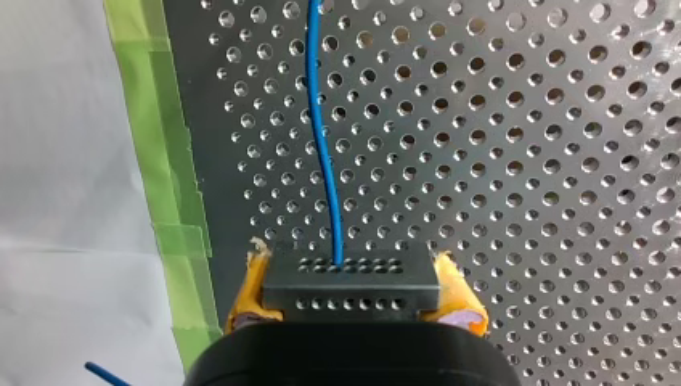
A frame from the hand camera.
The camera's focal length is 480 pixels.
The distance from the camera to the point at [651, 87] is 25.2 cm.
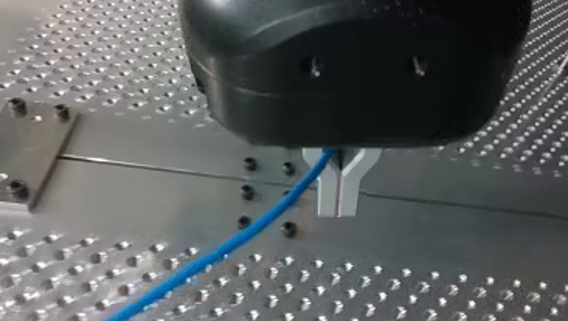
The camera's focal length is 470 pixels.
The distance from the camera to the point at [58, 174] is 31.9 cm.
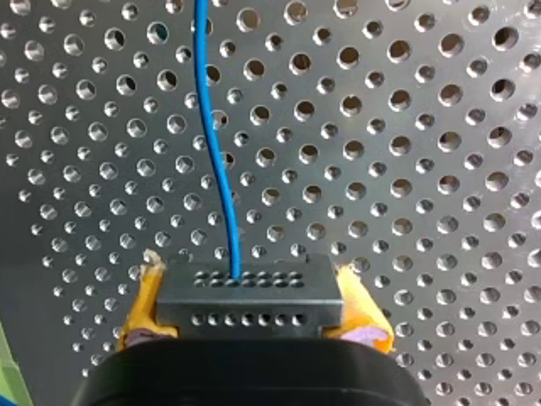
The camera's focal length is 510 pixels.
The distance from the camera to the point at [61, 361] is 31.0 cm.
